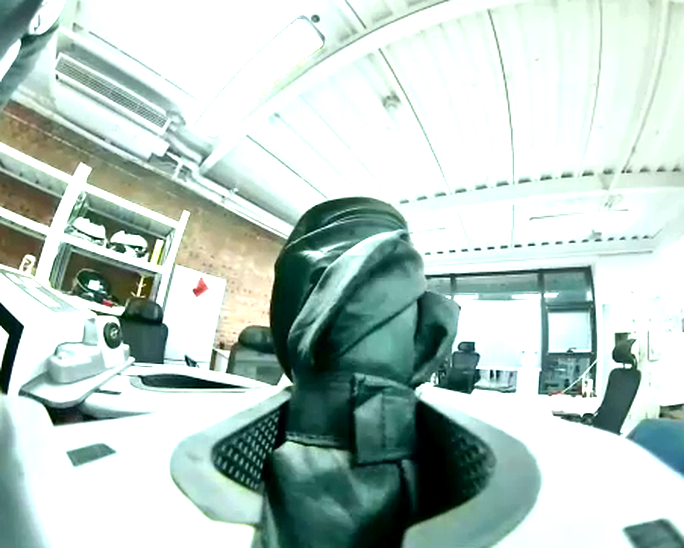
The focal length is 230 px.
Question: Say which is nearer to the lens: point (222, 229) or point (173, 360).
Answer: point (173, 360)

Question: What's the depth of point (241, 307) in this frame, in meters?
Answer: 3.08 m

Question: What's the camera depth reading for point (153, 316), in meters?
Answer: 1.58 m

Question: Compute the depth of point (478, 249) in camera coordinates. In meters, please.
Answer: 3.86 m

